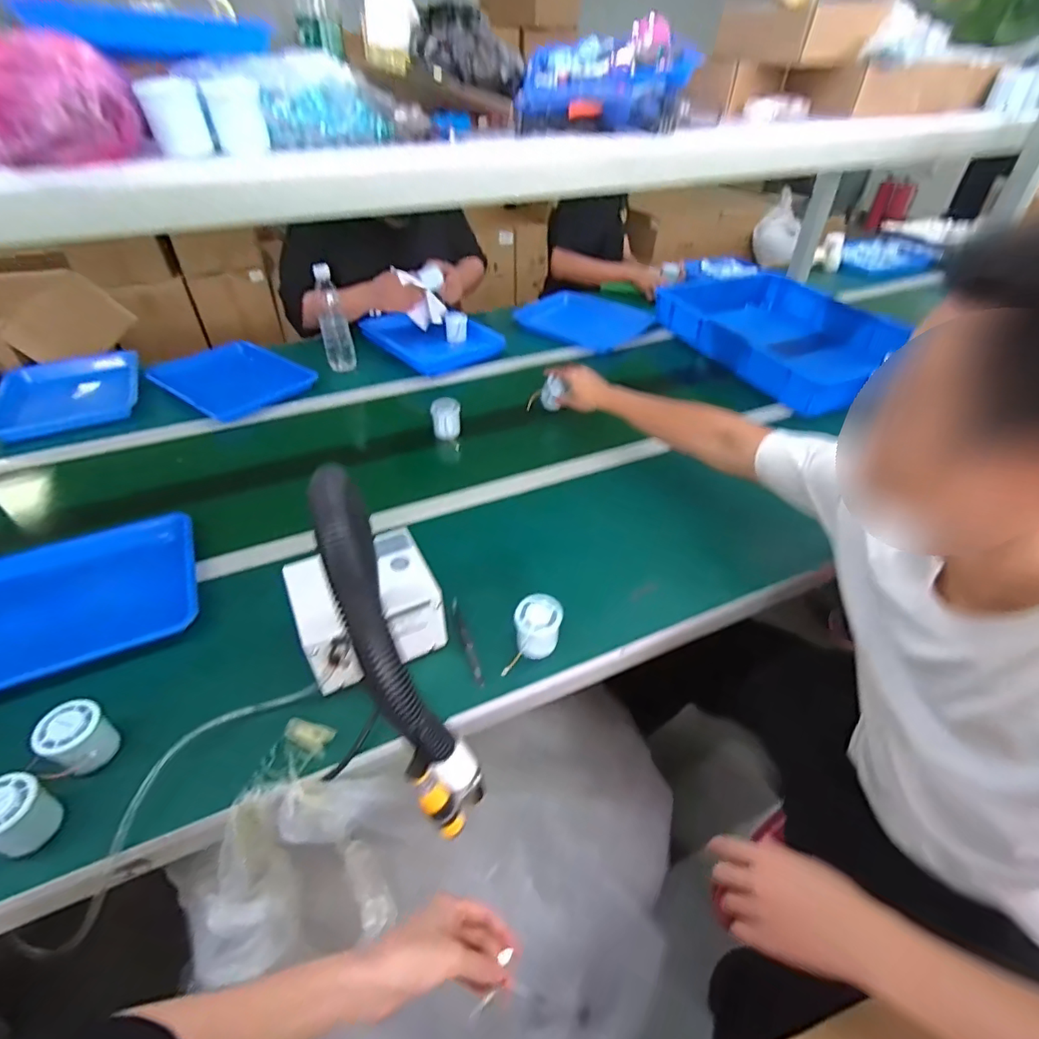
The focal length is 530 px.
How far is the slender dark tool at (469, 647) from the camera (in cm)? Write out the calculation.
Opposite edges: (451, 601), (482, 685)
Real size parallel to the image plane ~ 11.5 cm
Size in the image = sqrt((482 - 451)**2 + (685 - 601)**2) = 90 px
Depth = focal length * real size / size in the image = 530 * 11.5 / 90 = 67.7 cm
